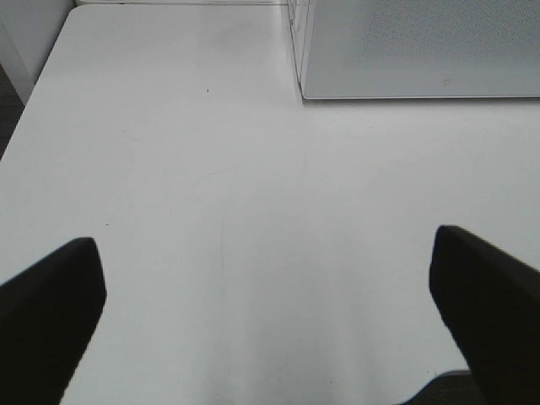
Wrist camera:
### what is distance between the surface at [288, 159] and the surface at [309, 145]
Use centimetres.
3.3cm

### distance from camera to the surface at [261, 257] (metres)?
0.397m

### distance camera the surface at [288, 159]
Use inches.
18.9in

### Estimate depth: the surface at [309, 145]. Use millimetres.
495mm

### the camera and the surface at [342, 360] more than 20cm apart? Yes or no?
yes

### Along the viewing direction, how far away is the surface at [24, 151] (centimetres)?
47.7cm

